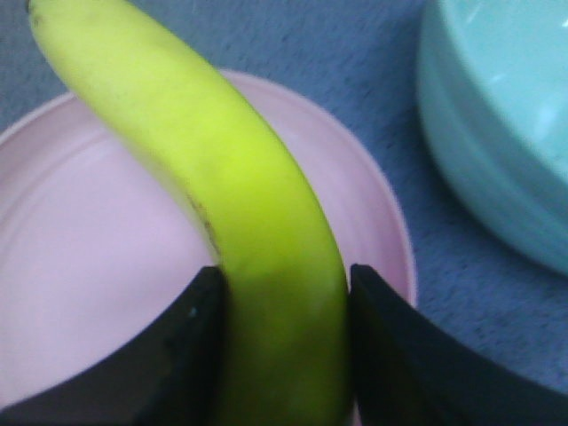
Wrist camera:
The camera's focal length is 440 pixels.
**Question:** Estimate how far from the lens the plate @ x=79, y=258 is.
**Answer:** around 0.195 metres

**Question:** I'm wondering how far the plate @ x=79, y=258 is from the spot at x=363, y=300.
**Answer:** around 0.146 metres

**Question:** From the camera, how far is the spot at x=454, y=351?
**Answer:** around 0.073 metres

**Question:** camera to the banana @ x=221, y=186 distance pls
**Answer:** around 0.104 metres

